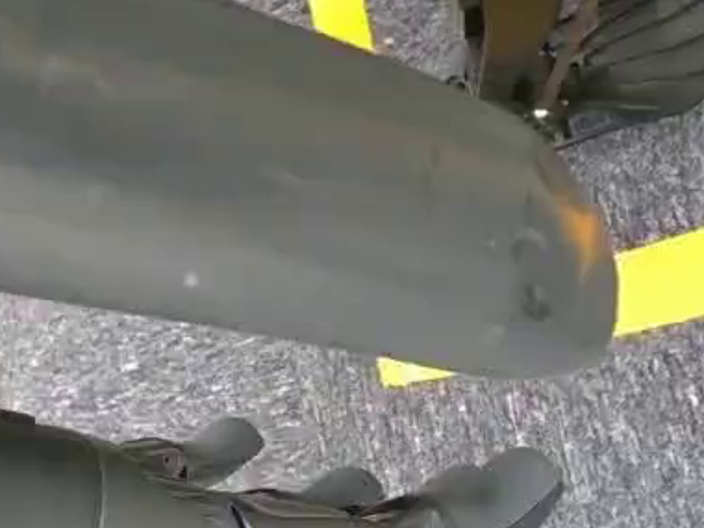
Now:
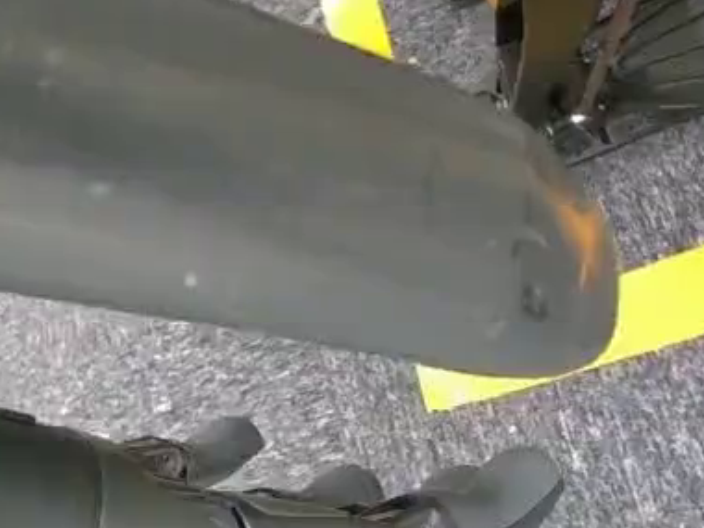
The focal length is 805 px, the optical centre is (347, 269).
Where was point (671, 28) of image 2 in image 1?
[637, 29]
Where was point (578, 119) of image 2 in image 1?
[541, 113]
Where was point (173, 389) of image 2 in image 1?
[140, 350]
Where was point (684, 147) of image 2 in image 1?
[642, 146]
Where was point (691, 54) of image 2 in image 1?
[655, 56]
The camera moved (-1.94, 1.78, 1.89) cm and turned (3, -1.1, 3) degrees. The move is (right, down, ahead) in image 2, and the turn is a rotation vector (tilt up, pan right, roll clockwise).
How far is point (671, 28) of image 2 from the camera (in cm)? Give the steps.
Match in image 1: (637, 29)
Lens distortion: small
With the camera's turn undone = (637, 29) rotated by (-3, 1.1, -3) degrees = (638, 58)
Parallax in x = 638 - 671 = -33 px
Pixels from centre = 638 - 347 = 291 px
Depth = (focal length * move right - pixels from centre * move ahead) / parallax = (805 * (-1.94) - 291 * 1.89) / (-33) = (-1561.7 - 549.99) / (-33) = -2111.69 / (-33) = 64.0 cm
